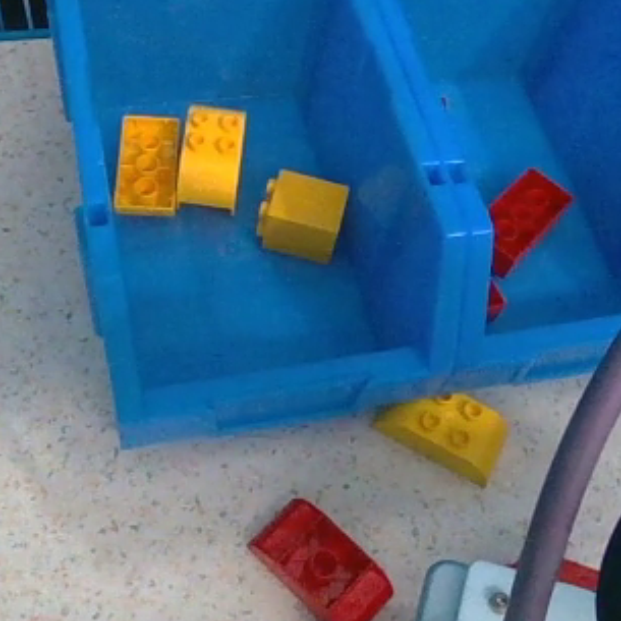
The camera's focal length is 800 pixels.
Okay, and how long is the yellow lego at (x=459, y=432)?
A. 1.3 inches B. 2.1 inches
B
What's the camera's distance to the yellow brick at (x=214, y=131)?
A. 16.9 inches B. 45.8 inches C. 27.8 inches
A
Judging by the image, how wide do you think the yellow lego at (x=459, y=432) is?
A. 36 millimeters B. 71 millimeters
A
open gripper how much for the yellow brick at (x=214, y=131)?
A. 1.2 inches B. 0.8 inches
A
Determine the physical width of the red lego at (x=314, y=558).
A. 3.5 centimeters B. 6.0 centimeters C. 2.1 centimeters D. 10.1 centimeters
A
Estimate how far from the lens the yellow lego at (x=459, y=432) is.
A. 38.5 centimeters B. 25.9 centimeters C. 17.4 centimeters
A
